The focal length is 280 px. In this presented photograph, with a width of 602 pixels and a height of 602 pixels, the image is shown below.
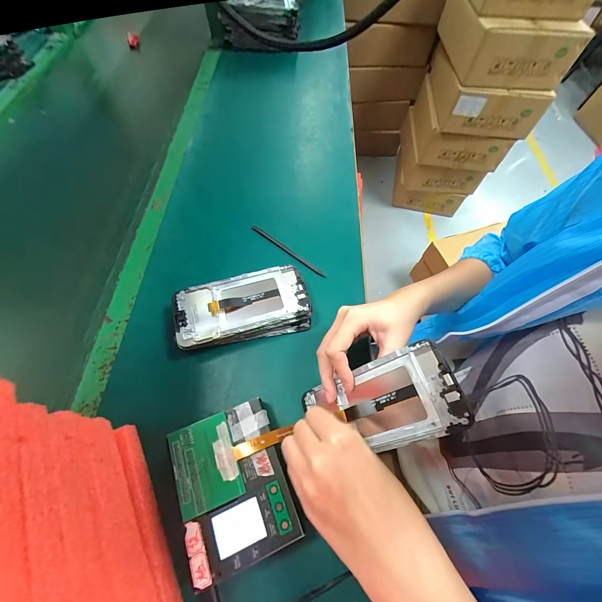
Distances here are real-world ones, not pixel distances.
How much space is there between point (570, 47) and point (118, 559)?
4.720 ft

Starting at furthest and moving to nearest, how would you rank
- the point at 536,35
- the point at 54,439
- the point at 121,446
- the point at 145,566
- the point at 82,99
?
the point at 536,35, the point at 82,99, the point at 121,446, the point at 145,566, the point at 54,439

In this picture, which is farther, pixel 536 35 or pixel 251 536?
pixel 536 35

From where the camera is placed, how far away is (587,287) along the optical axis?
0.19 metres

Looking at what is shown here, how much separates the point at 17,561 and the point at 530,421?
34.1 cm

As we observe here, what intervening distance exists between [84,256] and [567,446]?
1.02 meters

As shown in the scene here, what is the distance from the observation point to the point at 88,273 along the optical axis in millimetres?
835

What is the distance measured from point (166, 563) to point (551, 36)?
1.40 m

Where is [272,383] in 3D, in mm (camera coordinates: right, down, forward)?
(-35, 102, 348)

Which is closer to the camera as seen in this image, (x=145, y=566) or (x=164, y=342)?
(x=145, y=566)

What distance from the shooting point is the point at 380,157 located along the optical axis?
1611mm

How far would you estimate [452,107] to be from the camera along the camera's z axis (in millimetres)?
984

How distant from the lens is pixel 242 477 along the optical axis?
0.859 ft

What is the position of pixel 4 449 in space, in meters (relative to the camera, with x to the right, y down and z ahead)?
(-0.164, 0.082, 0.156)

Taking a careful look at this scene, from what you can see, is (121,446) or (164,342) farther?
(164,342)

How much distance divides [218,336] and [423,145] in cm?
121.5

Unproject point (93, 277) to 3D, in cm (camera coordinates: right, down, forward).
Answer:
(-62.6, -7.1, 85.3)

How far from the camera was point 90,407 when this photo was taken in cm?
31.9

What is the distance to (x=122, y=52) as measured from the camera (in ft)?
2.54

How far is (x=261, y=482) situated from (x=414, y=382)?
0.17 meters

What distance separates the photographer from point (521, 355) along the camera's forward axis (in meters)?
0.25

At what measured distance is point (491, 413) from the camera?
0.27 metres

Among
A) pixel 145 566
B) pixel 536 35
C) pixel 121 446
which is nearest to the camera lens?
pixel 145 566
